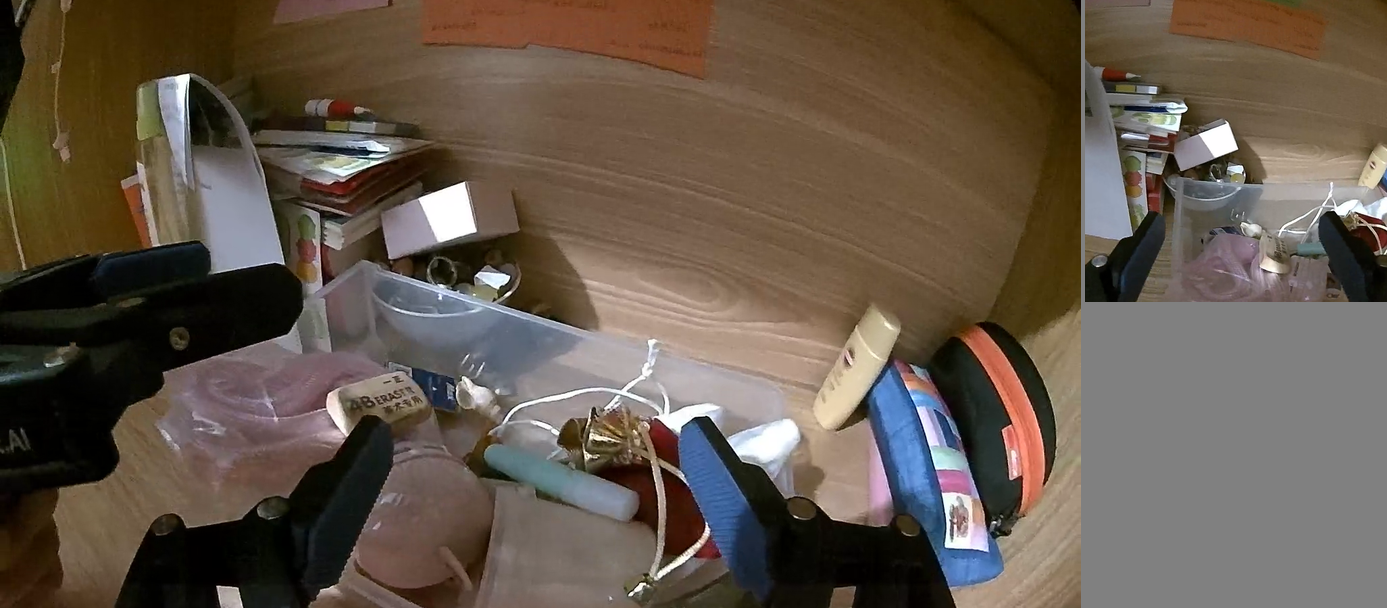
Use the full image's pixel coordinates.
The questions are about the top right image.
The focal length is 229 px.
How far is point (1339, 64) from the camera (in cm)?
30.6
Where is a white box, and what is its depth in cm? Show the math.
Position in the image: (1205, 144)
Opposite edges: (1174, 156), (1233, 133)
Span in pixels = sqrt((1233 - 1174)^2 + (156 - 133)^2) = 63 px
Actual span ≈ 7.2 cm
Distance = focal length * actual span / span in pixels = 229 * 7.2 / 63 = 26.2 cm
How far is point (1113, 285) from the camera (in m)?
0.063
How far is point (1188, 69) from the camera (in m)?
0.275
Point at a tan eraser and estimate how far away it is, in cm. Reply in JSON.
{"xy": [1274, 257], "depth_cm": 16.2}
